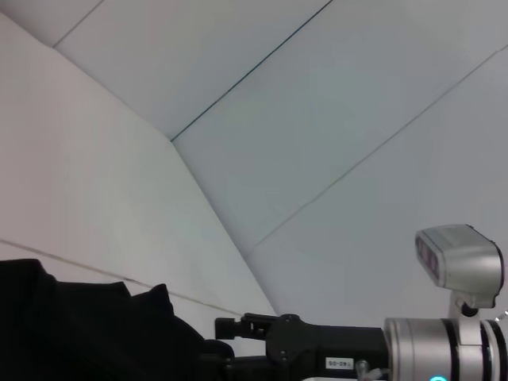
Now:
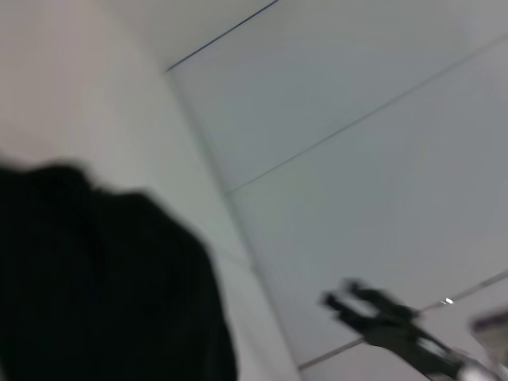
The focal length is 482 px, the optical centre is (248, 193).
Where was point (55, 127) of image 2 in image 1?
[55, 248]
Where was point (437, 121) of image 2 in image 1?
[429, 150]
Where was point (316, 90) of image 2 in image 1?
[304, 142]
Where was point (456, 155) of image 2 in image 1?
[455, 180]
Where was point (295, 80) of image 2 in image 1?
[283, 137]
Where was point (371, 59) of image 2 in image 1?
[351, 103]
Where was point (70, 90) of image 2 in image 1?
[65, 205]
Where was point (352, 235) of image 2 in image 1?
[371, 279]
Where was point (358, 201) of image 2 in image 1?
[369, 243]
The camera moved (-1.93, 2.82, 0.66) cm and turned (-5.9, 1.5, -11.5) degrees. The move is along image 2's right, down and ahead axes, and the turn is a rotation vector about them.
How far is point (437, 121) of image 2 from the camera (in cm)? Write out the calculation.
In image 1: (429, 150)
Lens distortion: small
Corrected for the turn = (429, 150) rotated by (5.9, -1.5, 11.5) degrees = (427, 136)
Disparity in y = 136 − 121 = 15 px
Pixels from centre = 136 − 193 = -57 px
Depth = (focal length × move down − pixels from centre × move ahead) ÷ disparity = (482 × 2.82 − (-57) × 0.66) ÷ 15 = (1359.24 − (-37.62)) ÷ 15 = 1396.86 ÷ 15 = 93.1 cm
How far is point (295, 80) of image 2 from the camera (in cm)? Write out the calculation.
In image 1: (283, 137)
Lens distortion: small
Corrected for the turn = (283, 137) rotated by (5.9, -1.5, 11.5) degrees = (287, 93)
Disparity in y = 93 − 80 = 13 px
Pixels from centre = 93 − 193 = -100 px
Depth = (focal length × move down − pixels from centre × move ahead) ÷ disparity = (482 × 2.82 − (-100) × 0.66) ÷ 13 = (1359.24 − (-66)) ÷ 13 = 1425.24 ÷ 13 = 109.6 cm
